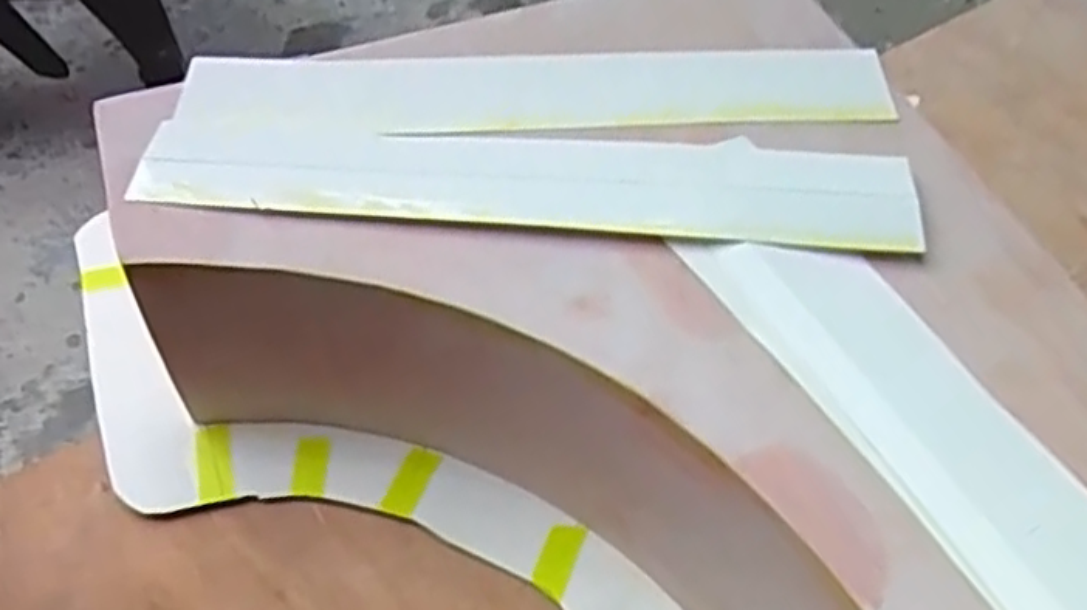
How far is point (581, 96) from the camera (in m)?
0.473
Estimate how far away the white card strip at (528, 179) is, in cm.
43.1
